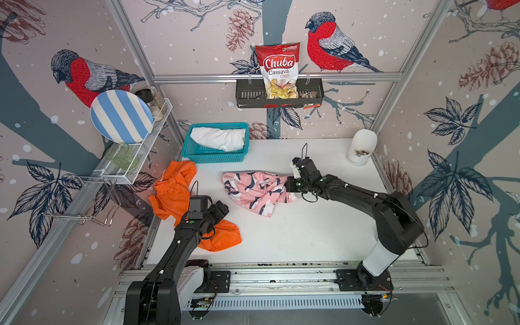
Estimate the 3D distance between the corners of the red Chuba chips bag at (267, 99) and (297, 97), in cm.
13.6
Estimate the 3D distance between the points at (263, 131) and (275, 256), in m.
0.720
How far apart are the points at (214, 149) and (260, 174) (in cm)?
38.5
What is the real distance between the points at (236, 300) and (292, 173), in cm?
51.4
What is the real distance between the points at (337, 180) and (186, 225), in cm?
50.3
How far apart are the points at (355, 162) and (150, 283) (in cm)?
102.8
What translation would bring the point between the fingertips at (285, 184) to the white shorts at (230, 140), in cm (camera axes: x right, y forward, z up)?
-30.1, 23.5, 22.6
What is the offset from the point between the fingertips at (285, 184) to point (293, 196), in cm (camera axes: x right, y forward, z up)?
3.4, -2.5, -5.0
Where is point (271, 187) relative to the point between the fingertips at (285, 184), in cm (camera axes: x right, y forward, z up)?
-6.4, 1.0, -1.3
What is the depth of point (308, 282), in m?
0.760
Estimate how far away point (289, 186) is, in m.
0.807
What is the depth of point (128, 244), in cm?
80.5
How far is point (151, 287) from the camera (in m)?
0.427
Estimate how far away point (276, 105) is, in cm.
90.3
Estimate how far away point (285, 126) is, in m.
1.222
